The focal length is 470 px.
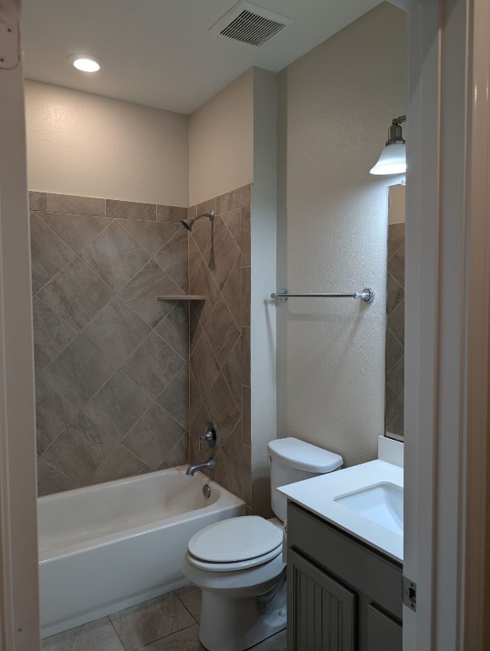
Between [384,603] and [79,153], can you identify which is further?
[79,153]

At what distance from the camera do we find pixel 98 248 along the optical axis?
290 centimetres

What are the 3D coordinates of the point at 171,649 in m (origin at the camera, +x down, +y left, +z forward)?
(1.44, 0.32, 2.09)

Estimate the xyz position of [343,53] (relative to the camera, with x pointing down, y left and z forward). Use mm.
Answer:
(-1256, -457, 2186)

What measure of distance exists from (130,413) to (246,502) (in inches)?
36.9

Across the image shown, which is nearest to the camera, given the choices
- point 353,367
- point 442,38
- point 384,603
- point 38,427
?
point 442,38

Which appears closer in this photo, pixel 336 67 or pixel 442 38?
pixel 442 38

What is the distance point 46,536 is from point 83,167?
2.18 m

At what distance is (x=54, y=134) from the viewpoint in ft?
9.00

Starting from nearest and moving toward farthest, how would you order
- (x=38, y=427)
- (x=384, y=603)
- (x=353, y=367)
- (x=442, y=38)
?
1. (x=442, y=38)
2. (x=384, y=603)
3. (x=353, y=367)
4. (x=38, y=427)

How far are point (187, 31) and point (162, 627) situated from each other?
280cm

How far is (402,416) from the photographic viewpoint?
1.91 meters

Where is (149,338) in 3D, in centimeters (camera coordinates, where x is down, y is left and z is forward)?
(9, 62, 309)

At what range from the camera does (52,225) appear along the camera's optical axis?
9.05 feet

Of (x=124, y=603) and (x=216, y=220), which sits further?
(x=216, y=220)

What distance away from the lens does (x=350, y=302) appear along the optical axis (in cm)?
217

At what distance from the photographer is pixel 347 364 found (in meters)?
2.21

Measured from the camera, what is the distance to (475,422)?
2.89ft

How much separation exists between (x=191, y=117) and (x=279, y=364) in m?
1.79

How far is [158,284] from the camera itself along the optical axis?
10.2 ft

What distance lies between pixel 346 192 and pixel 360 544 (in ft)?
4.91

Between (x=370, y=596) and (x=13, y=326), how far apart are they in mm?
1268

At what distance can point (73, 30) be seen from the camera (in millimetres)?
2180
